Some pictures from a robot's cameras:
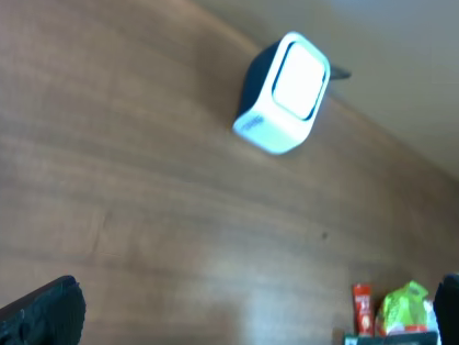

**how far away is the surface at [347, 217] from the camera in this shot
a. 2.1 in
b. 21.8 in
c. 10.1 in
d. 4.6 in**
b

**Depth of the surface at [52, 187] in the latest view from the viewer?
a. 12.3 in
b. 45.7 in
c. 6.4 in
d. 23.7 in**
a

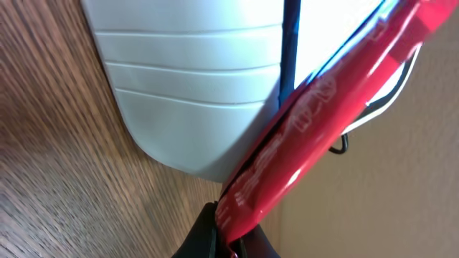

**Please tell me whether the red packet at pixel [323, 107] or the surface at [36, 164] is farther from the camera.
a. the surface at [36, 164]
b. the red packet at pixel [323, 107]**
a

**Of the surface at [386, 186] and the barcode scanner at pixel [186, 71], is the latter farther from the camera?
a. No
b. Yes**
a

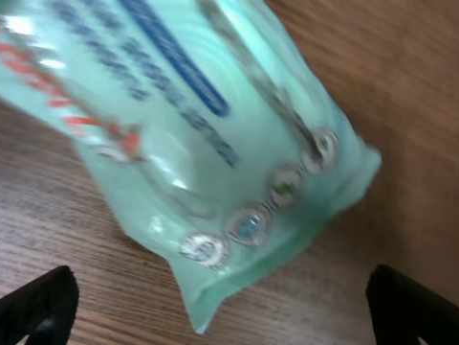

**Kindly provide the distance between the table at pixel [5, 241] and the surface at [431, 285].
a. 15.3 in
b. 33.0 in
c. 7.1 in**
c

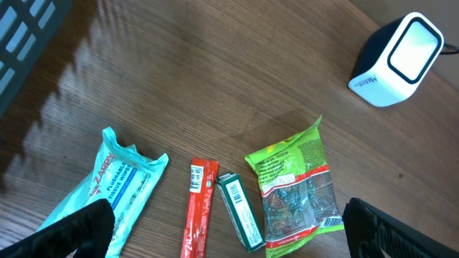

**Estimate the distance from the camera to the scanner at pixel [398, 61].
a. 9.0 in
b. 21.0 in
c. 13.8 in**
c

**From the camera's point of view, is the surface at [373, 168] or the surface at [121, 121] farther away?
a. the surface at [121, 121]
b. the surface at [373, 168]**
b

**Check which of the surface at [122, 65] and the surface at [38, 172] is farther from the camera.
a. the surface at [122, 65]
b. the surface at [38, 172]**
a

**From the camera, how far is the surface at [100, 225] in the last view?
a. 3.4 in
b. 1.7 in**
a

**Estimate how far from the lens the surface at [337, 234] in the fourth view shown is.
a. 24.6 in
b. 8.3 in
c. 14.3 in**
c

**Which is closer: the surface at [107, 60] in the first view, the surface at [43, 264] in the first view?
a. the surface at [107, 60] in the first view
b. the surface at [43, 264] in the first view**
b

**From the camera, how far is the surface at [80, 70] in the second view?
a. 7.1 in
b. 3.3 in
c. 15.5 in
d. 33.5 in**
b

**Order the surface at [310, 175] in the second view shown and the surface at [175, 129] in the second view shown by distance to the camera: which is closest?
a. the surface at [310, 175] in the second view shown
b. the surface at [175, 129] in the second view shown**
b

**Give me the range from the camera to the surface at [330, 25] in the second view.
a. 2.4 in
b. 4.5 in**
a

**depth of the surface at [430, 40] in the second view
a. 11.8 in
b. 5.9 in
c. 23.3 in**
b

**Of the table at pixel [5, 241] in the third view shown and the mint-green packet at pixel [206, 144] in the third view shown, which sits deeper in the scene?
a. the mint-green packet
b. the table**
b

